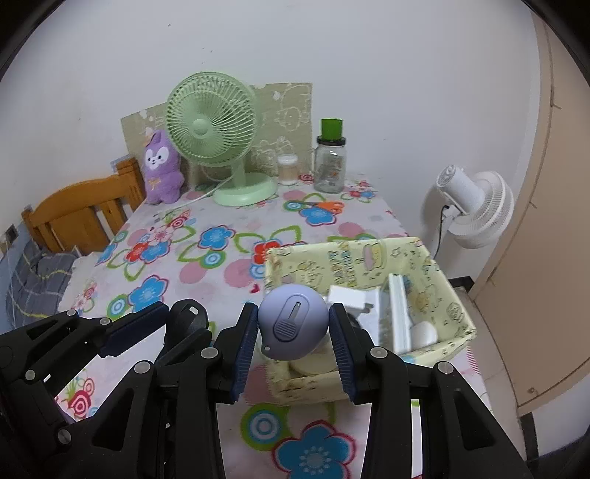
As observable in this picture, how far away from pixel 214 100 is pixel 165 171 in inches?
11.34

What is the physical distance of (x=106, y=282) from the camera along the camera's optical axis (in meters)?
0.345

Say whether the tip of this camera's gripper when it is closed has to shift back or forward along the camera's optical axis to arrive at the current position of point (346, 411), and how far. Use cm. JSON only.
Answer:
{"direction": "forward", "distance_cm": 6.9}

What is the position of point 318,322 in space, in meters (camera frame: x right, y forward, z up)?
(0.013, 0.115, -0.037)

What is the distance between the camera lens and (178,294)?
1.080ft

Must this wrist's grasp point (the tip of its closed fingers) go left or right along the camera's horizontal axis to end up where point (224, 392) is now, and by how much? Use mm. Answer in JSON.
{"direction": "left", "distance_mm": 25}

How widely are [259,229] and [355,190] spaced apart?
28.9cm

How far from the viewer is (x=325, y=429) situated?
7.25 inches

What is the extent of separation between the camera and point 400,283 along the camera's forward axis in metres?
0.267

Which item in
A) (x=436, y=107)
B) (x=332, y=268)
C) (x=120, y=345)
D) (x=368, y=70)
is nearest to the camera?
(x=120, y=345)

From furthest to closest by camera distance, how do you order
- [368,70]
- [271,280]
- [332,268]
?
[368,70], [332,268], [271,280]

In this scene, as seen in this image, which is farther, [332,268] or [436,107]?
[436,107]

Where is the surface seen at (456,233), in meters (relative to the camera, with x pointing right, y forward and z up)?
(0.525, 0.592, 0.059)

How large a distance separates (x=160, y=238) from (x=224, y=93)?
0.334m

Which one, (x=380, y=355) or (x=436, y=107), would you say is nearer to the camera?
(x=380, y=355)

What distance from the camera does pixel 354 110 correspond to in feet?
1.775

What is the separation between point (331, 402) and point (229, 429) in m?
0.117

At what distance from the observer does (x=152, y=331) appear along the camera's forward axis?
12.0cm

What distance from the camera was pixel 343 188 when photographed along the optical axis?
22.84 inches

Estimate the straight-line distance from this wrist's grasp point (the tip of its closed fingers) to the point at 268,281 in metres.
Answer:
0.093

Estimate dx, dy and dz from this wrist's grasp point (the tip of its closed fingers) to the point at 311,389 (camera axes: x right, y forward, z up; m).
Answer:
(0.012, 0.010, -0.060)

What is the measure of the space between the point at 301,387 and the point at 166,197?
0.605 metres

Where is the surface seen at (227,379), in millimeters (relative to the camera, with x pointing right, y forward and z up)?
(-23, 69, -45)

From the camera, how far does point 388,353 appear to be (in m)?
0.075

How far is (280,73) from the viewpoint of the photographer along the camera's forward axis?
465mm

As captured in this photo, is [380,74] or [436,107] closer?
[380,74]

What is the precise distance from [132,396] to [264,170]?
2.198 ft
